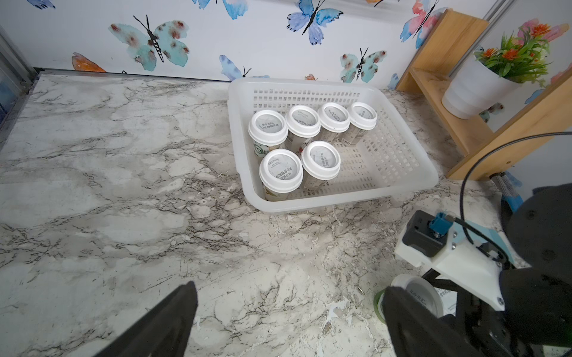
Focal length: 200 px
jaw tips to the white basket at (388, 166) forward along the tool axis:
320 millimeters.
TCP lateral offset to the white basket:
Right by 206 millimeters.
